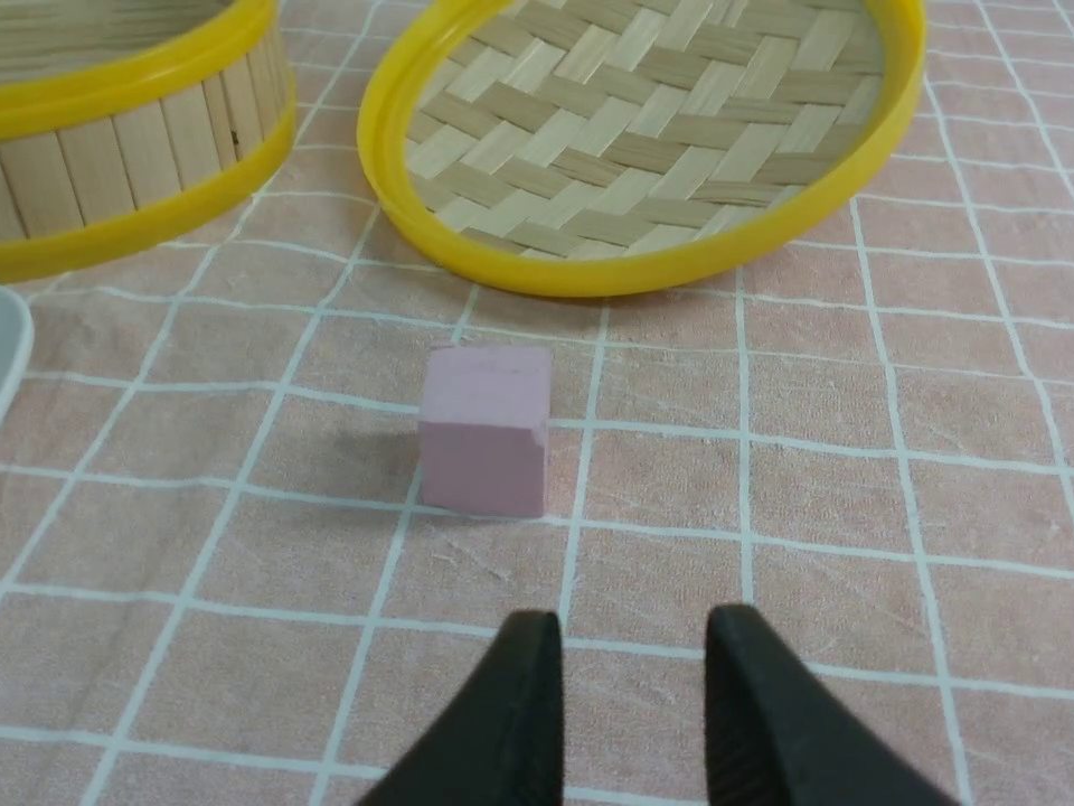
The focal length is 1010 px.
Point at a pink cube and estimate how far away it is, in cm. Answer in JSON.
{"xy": [486, 384], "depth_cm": 27.3}
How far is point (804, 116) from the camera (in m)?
0.381
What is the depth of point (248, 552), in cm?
27.2
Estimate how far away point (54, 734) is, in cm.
23.1
